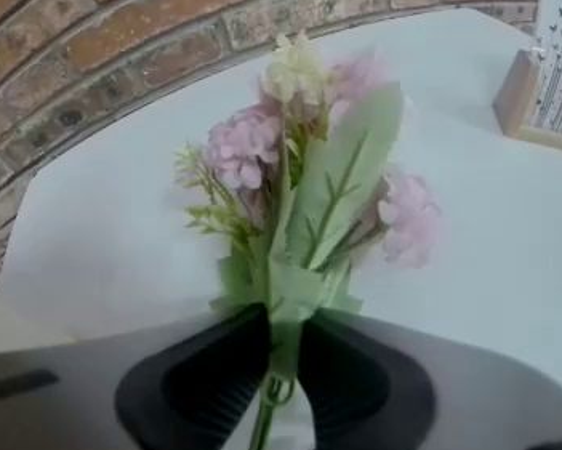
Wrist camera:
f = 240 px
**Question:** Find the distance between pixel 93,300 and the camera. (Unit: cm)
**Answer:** 15.7 centimetres

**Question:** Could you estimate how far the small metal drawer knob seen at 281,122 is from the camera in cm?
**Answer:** Small metal drawer knob not found

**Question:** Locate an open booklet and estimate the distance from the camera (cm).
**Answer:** Open booklet not visible

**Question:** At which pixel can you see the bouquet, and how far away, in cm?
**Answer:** 316,183, 10.0 centimetres

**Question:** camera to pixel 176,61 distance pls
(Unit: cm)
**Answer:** 24.0 centimetres

